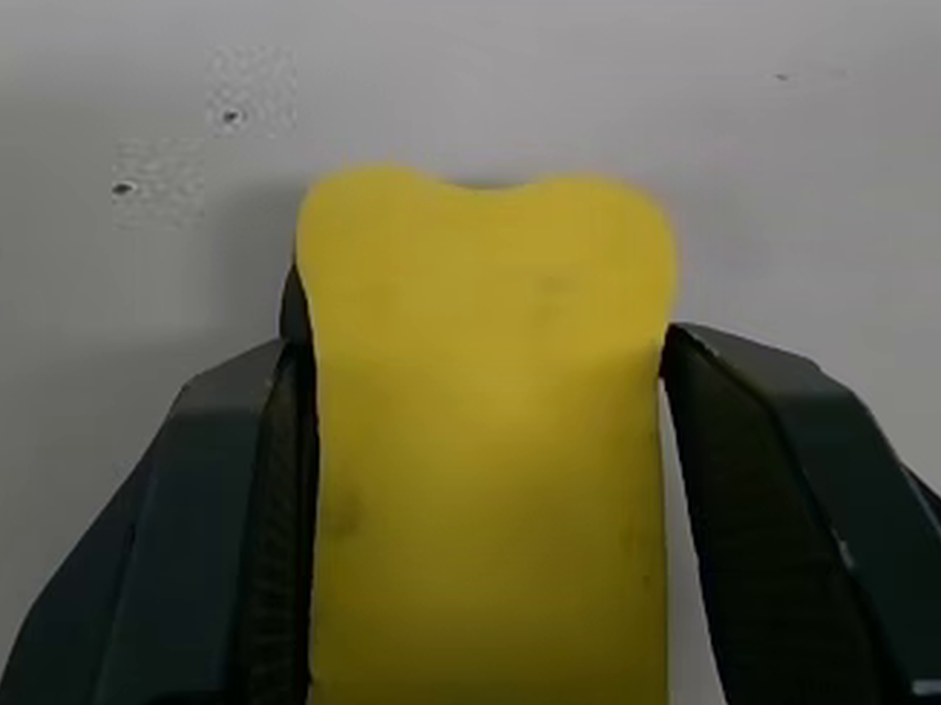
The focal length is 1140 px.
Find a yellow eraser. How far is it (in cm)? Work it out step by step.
Location: (479, 536)
Opposite edges: (315, 566), (663, 566)
Size in the image = 663 - 315 = 348 px
Actual size ≈ 2.7 cm
Depth = focal length * actual size / size in the image = 1140 * 2.7 / 348 = 8.8 cm
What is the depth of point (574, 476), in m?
0.089
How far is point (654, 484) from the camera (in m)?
0.089
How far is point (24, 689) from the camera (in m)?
0.062
